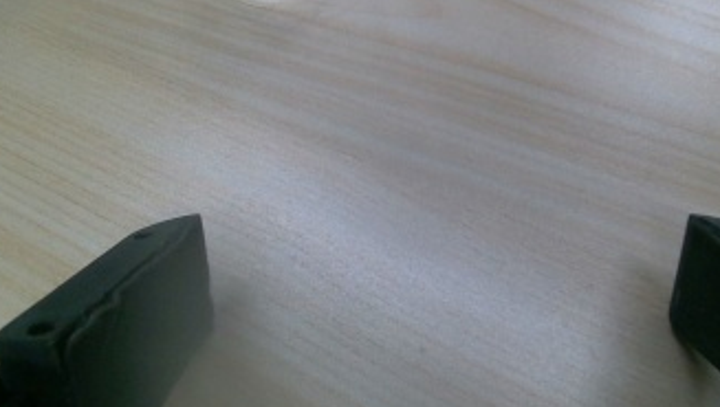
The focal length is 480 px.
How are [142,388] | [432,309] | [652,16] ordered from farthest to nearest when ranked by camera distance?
[652,16], [432,309], [142,388]

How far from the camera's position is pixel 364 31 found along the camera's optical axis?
0.465ft

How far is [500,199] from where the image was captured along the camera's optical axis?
0.376 feet

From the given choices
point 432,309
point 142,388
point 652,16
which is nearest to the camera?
point 142,388

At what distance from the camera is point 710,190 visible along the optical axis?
111mm

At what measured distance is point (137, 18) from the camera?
151mm

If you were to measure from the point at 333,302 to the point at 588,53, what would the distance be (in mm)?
100

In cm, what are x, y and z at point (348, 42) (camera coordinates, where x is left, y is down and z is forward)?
(0.3, -4.7, 14.1)

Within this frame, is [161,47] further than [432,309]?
Yes

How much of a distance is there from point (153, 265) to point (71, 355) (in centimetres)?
1.8

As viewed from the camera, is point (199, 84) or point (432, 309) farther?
point (199, 84)

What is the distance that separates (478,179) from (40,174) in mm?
111

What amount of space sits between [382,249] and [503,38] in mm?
74

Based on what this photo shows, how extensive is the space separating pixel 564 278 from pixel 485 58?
66mm

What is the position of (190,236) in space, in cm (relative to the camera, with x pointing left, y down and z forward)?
(2.9, 0.6, 8.4)

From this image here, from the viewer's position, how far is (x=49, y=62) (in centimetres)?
14.5

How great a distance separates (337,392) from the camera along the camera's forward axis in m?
0.098

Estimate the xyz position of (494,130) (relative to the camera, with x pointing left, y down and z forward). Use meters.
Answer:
(-0.035, -0.019, 0.123)

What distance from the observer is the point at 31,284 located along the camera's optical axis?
0.115 meters

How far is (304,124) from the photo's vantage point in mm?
129

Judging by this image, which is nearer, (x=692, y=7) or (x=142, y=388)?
(x=142, y=388)

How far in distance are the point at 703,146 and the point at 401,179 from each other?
0.258 feet

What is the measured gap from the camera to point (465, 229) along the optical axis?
11.2 cm
